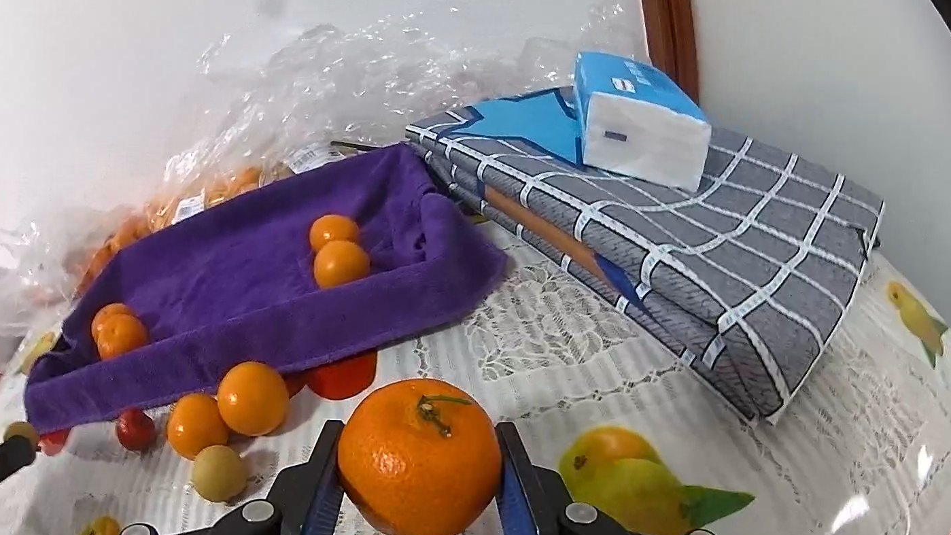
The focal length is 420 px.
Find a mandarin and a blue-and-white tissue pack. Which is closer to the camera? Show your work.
Mandarin: at (420, 457), depth ~ 9.3 cm
Blue-and-white tissue pack: at (643, 129), depth ~ 21.7 cm
Depths: 9.3 < 21.7
Closer: mandarin
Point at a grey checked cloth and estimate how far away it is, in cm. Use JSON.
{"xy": [741, 273], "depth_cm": 15.2}
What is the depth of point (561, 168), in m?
0.233
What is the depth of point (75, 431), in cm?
22.0
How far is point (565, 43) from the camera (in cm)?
41.6
